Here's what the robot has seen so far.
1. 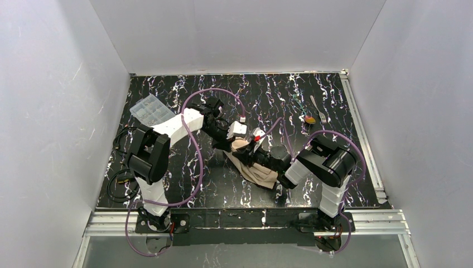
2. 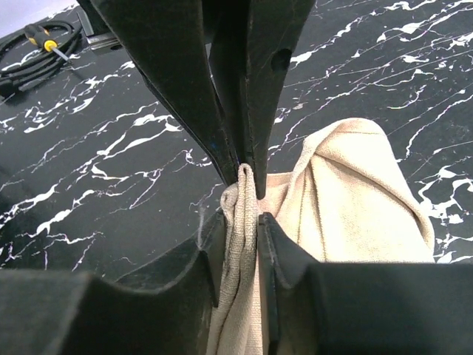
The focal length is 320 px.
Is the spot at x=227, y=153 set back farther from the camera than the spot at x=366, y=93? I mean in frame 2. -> nope
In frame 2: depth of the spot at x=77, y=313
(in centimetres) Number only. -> 3.1
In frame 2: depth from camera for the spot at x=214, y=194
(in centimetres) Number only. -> 24.1
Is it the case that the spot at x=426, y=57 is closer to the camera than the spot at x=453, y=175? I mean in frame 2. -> nope
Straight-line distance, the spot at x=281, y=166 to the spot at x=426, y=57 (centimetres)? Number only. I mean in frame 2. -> 16.7
